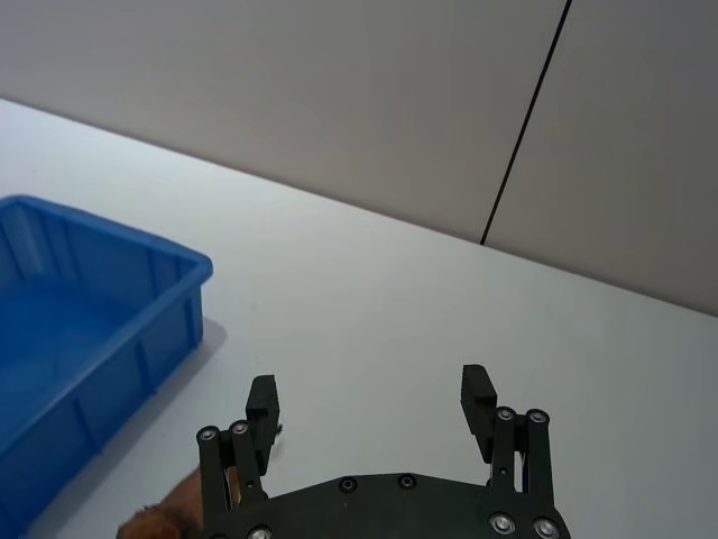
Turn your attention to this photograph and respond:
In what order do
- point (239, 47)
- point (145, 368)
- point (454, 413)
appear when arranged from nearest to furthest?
point (145, 368) < point (454, 413) < point (239, 47)

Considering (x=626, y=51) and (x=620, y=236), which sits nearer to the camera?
(x=626, y=51)

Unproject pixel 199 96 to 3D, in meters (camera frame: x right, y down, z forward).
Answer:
(-0.198, -0.220, 0.555)

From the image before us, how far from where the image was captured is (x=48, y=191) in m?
0.481

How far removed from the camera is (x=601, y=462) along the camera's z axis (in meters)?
0.303

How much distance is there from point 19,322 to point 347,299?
0.836ft

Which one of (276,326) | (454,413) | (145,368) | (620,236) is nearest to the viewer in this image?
(145,368)

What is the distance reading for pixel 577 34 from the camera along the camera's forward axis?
1.275 ft

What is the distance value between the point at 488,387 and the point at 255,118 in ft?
1.572

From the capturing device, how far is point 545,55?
0.406 meters

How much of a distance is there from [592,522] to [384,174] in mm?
387

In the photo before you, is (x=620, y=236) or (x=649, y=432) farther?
(x=620, y=236)

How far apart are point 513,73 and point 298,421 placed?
37.0 cm

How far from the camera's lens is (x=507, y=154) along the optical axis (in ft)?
1.521

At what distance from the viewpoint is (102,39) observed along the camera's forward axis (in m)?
0.559

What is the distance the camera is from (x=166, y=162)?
576mm

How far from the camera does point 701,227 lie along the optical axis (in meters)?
0.431

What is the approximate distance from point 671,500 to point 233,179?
0.527 meters

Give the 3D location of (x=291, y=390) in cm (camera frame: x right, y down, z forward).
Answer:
(-4.6, 8.6, 31.6)

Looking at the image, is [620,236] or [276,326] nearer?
[276,326]

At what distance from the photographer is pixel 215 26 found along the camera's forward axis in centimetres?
50.0

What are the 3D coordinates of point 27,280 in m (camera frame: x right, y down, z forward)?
(-0.268, 0.008, 0.357)

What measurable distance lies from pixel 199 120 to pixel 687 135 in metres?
0.540
